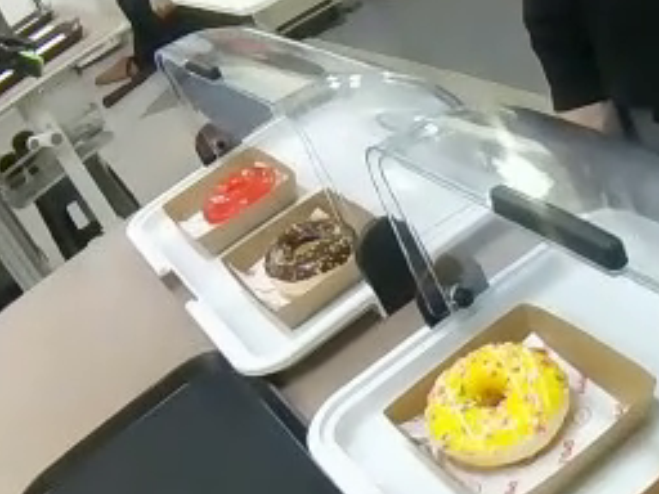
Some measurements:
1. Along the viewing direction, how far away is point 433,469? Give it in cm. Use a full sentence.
Point 433,469 has a depth from the camera of 58 cm.
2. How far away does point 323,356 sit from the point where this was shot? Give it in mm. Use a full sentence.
Measured from the camera, point 323,356 is 791 mm away.
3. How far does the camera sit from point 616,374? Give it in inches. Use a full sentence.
The camera sees point 616,374 at a depth of 21 in.
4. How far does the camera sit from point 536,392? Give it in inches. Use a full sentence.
From the viewpoint of this photo, point 536,392 is 21 in away.
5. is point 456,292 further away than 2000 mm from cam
No
